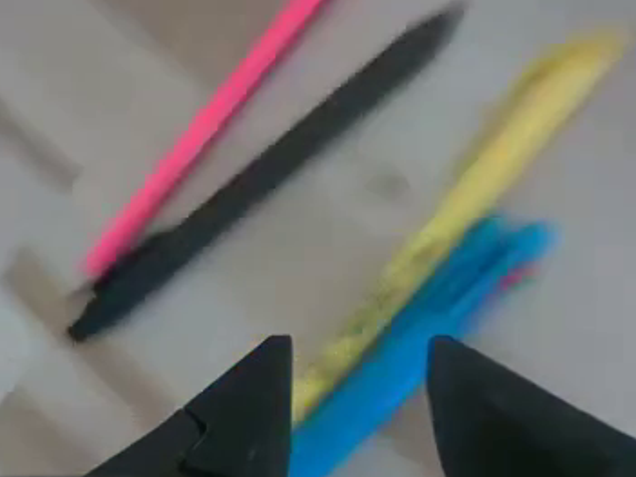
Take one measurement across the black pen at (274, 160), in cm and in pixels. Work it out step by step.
Actual size ≈ 14.9 cm
Edges: (69, 332), (463, 4)
Size in pixels = sqrt((463 - 69)^2 + (332 - 4)^2) = 513 px
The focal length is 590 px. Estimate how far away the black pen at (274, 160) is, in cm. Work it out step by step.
Depth = focal length * actual size / size in pixels = 590 * 14.9 / 513 = 17.1 cm
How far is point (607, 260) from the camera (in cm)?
15.8
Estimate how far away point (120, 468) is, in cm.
6.0
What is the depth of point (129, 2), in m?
0.179
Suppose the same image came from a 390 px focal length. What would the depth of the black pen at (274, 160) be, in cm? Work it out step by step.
Depth = focal length * actual size / size in pixels = 390 * 14.9 / 513 = 11.3 cm
